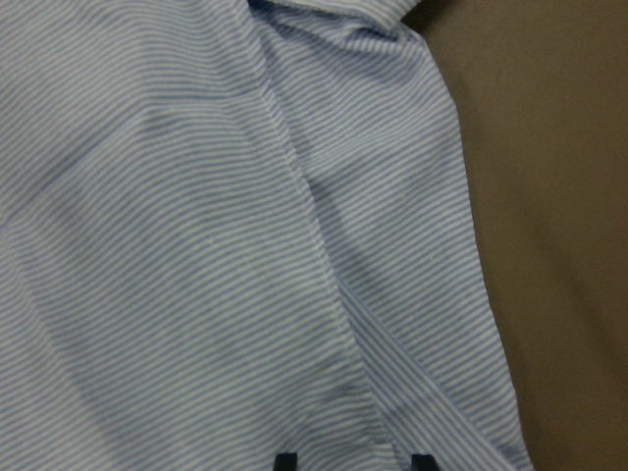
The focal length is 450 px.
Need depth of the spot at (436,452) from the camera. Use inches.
Its depth is about 6.0 inches.

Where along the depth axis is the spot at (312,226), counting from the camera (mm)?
It's 162 millimetres away.

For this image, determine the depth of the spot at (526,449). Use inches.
Approximately 6.1 inches.

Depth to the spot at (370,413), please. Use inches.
5.9 inches from the camera.

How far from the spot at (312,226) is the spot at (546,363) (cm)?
roughly 9.5 centimetres

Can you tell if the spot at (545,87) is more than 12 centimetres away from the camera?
yes

